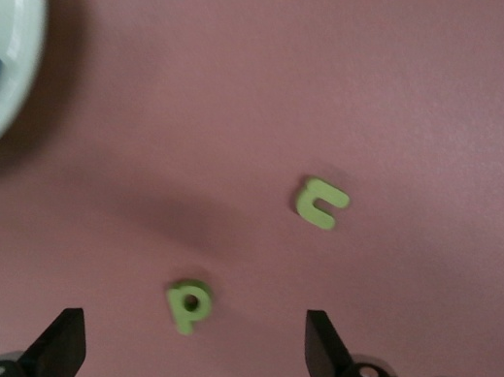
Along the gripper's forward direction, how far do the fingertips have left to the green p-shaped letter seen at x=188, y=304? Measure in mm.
About 65 mm.
